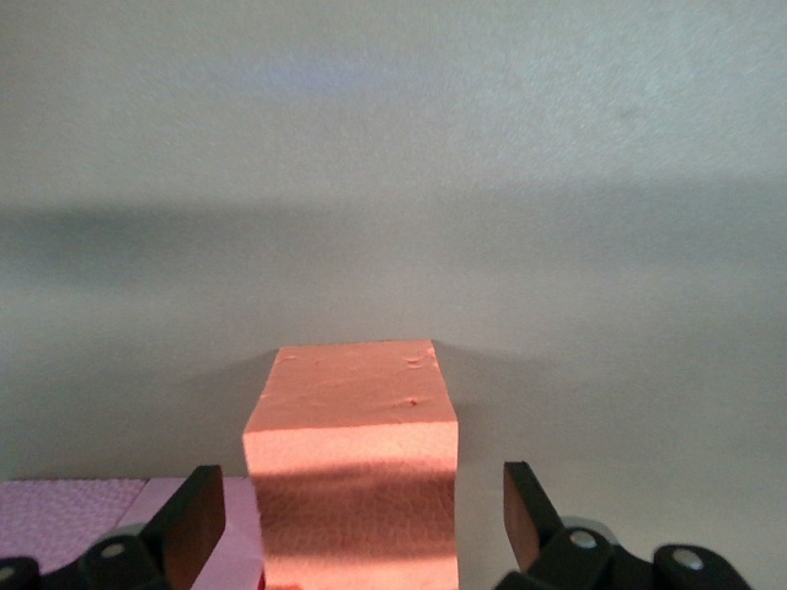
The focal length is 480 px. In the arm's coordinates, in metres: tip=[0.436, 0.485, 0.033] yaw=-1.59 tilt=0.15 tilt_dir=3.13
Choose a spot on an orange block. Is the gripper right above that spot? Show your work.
Orange block: pixel (351, 441)
Where the gripper would land: (364, 470)
Offset right in the image ~ -0.002 m
Offset up in the image ~ 0.028 m
Image right, in the arm's axes = (cos(yaw), sin(yaw)) = (cos(-1.59), sin(-1.59)) = (-0.019, -1.000)
Image up, in the arm's axes = (-sin(yaw), cos(yaw)) = (1.000, -0.019)
Move = offset right * image right + offset up * image up = -0.002 * (-0.019, -1.000) + 0.028 * (1.000, -0.019) = (0.028, 0.001) m
New position = tip + move = (0.436, 0.485) + (0.028, 0.001) = (0.464, 0.486) m
Distance to move = sqrt(0.028**2 + 0.001**2) = 0.028 m
Lined up (within 0.02 m)? 0.028 >= 0.02, so no
